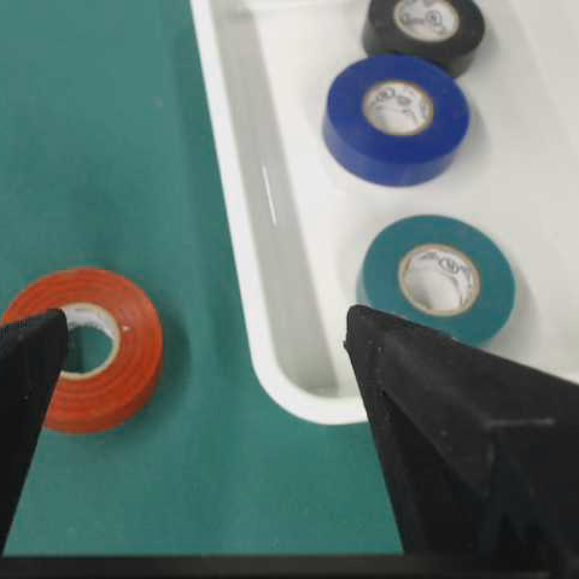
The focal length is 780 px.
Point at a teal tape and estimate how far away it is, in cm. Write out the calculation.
Pixel: (479, 274)
Edges: (370, 246), (513, 301)
Apparent span = sqrt((513 - 370)^2 + (301 - 246)^2) = 153 px
True span ≈ 6.8 cm
Distance from the camera = focal length * true span / apparent span = 780 * 6.8 / 153 = 34.7 cm
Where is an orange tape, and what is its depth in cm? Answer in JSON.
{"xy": [93, 401], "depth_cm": 33.2}
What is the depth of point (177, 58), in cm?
44.3
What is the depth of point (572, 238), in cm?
39.3
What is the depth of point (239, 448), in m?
0.340
